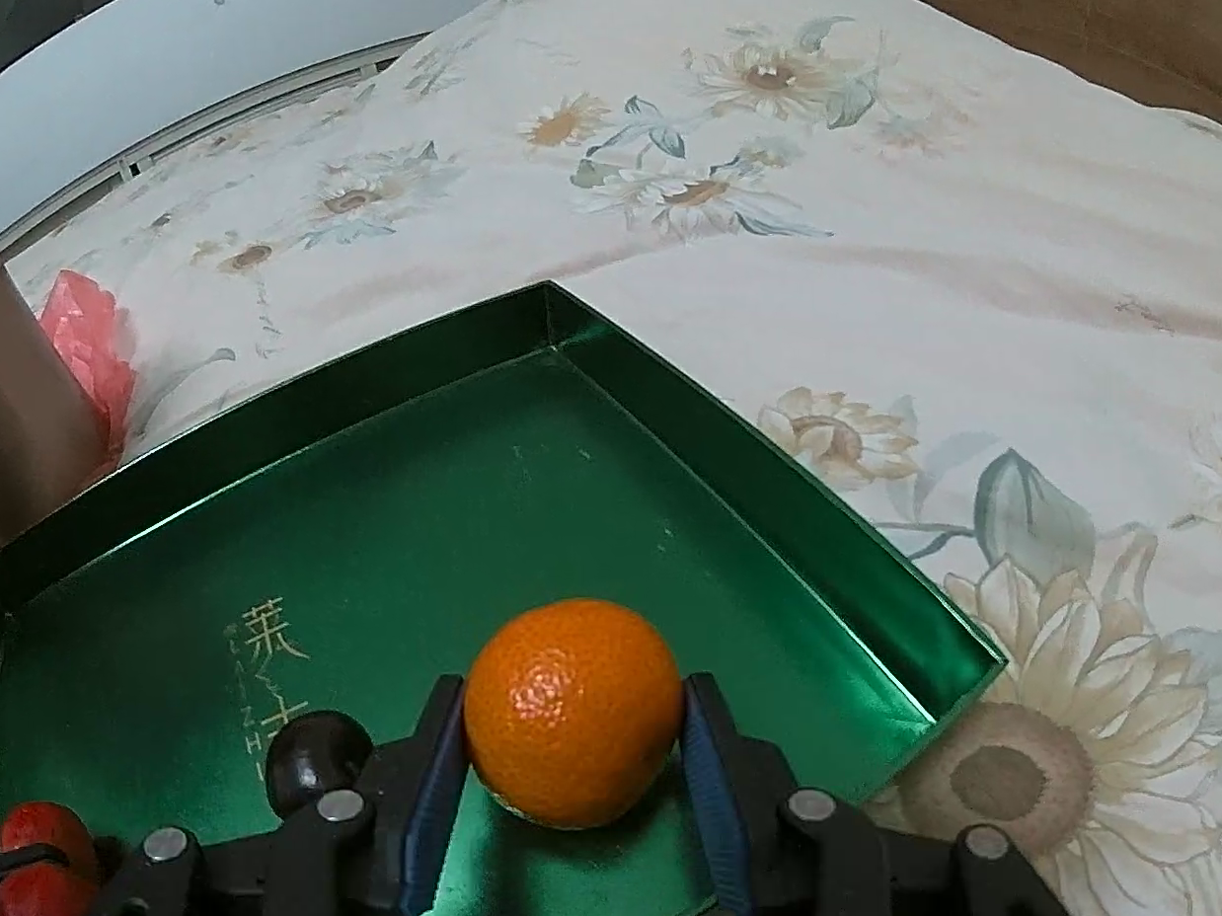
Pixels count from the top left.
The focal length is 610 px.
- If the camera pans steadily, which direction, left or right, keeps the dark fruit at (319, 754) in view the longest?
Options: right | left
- left
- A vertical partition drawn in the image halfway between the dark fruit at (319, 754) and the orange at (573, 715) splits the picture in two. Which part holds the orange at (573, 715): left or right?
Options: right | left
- right
